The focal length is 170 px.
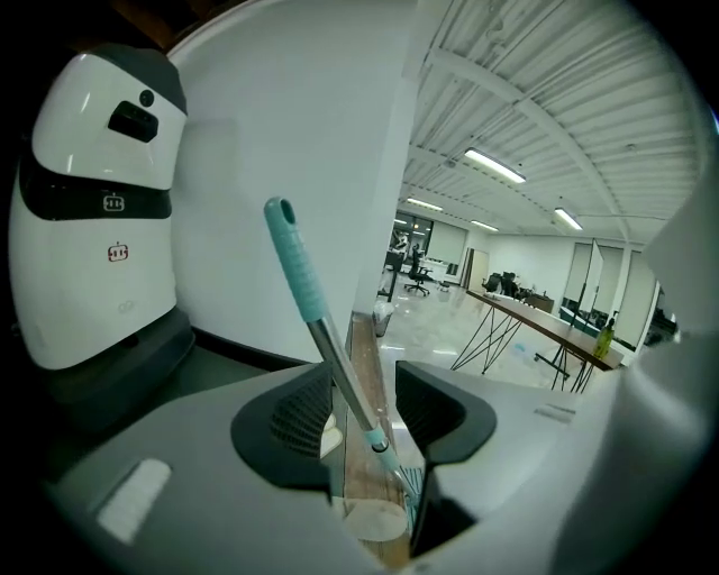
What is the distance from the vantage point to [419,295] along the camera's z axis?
3.794 metres

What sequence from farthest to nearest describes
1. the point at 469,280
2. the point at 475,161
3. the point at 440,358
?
the point at 469,280
the point at 475,161
the point at 440,358

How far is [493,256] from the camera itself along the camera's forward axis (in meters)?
5.043

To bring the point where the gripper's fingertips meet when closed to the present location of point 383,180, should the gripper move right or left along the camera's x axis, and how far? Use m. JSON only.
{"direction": "right", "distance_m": 0.174}

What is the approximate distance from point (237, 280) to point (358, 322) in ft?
3.065

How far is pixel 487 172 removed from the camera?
2500mm

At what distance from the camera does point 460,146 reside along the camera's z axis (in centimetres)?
209.4

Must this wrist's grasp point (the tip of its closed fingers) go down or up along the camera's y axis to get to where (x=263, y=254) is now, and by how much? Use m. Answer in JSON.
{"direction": "up", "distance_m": 0.145}

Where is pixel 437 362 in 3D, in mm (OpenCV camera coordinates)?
(723, 755, 1424)

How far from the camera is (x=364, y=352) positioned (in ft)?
3.094

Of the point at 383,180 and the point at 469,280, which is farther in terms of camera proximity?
the point at 469,280

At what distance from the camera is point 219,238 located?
0.477 m

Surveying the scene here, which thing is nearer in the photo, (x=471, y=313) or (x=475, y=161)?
(x=475, y=161)

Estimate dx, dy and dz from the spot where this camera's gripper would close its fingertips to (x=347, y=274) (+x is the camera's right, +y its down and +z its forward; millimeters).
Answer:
(-50, -79, 429)

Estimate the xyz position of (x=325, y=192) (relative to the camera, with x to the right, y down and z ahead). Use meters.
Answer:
(-0.108, -0.272, 0.469)

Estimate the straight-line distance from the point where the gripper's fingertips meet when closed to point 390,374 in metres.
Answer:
1.288

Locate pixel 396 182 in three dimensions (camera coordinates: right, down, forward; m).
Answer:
(0.282, -0.805, 1.227)

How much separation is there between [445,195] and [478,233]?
5.880 ft

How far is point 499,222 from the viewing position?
4.314 m

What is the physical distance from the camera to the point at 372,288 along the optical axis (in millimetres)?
1432

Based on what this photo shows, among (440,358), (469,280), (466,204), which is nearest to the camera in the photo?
(440,358)

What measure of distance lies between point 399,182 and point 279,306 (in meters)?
1.266

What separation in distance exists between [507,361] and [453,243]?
170.09 inches

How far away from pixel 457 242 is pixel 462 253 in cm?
41.9

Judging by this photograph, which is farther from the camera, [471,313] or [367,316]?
[471,313]

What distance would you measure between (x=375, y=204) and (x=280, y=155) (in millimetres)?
942

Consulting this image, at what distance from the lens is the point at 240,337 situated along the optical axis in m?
0.575
